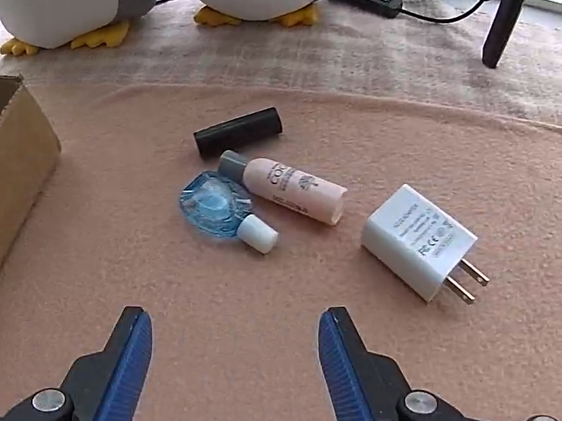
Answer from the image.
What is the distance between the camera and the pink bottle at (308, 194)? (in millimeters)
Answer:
213 mm
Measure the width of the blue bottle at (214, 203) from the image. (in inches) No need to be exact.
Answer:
1 in
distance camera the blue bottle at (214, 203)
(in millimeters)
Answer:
222 mm
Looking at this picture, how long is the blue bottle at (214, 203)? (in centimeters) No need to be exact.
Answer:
6 cm
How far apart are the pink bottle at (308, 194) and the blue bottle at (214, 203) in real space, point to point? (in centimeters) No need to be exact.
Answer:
5 cm
